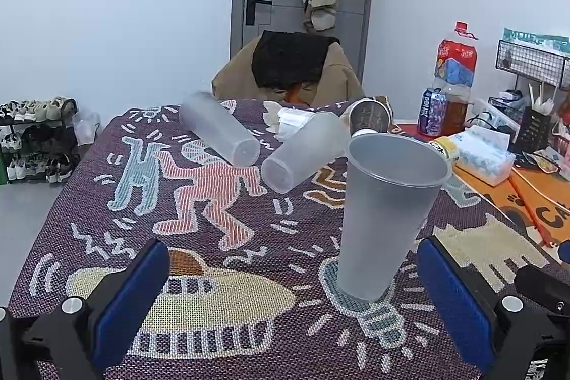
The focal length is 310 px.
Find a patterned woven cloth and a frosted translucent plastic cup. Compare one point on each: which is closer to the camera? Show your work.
Patterned woven cloth: pixel (250, 366), depth ≈ 20.5 cm
Frosted translucent plastic cup: pixel (203, 115), depth ≈ 54.3 cm
Compare the depths: 20.5 < 54.3
Closer: patterned woven cloth
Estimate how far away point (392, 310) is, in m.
0.265
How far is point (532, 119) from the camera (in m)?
0.655
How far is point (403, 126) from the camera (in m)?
0.762
